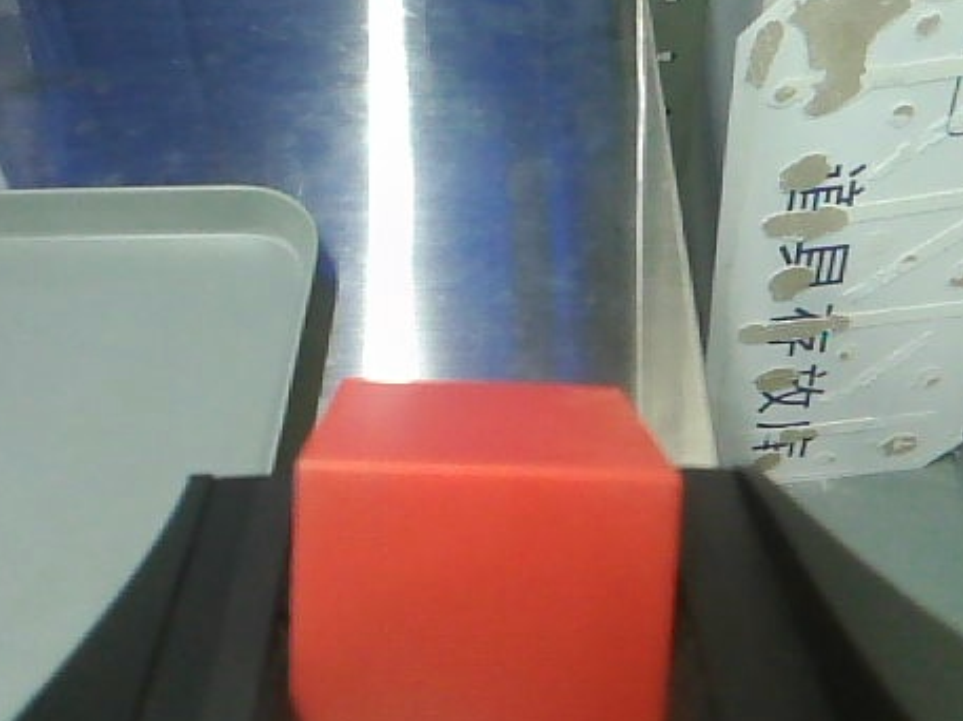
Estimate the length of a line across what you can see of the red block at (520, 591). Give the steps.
True size ≈ 3.3 cm
Edge pixels: (292, 589), (678, 594)
Size in pixels = √((678 − 292)² + (594 − 589)²) = 386 px
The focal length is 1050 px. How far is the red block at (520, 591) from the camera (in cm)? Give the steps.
Depth = focal length × true size ÷ size in pixels = 1050 × 3.3 ÷ 386 = 9.0 cm
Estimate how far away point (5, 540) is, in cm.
31.0
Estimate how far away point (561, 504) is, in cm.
8.7
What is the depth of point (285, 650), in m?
0.088
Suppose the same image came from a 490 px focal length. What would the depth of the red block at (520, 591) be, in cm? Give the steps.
Depth = focal length × true size ÷ size in pixels = 490 × 3.3 ÷ 386 = 4.2 cm
